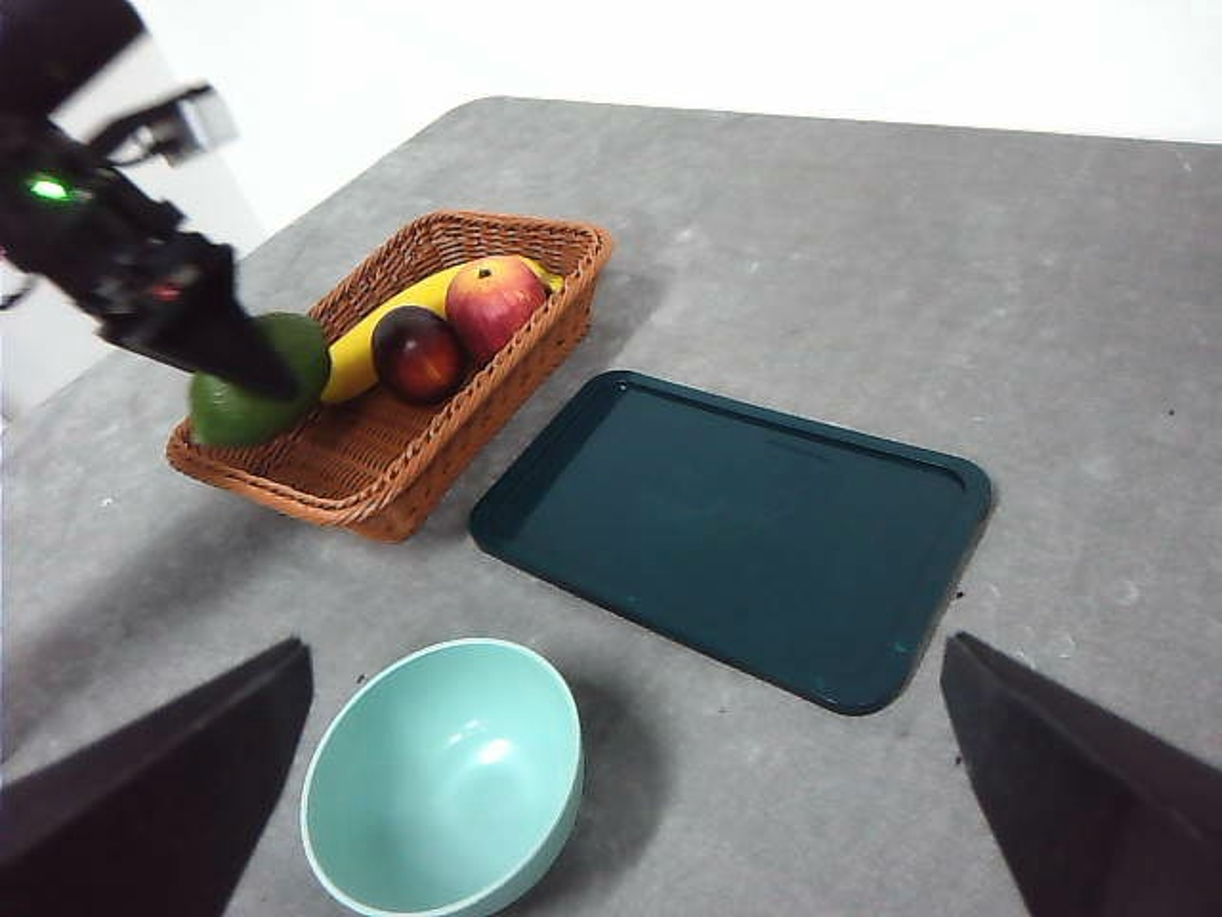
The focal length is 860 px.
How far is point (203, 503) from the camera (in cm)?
59.7
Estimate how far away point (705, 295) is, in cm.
64.4
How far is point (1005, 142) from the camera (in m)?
0.702
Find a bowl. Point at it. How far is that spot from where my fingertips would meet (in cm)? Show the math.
Where the fingertips would meet: at (633, 662), depth: about 12.3 cm
Bowl: at (443, 780), depth: about 39.8 cm
Ahead = object depth - fingertip depth = 39.8 - 12.3 = 27.5 cm
Right of the fingertips: about -8.5 cm
Down from the fingertips: about 12.0 cm
Distance = sqrt(ahead^2 + right^2 + down^2) = sqrt(27.5^2 + (-8.5)^2 + 12.0^2) = 31.2 cm
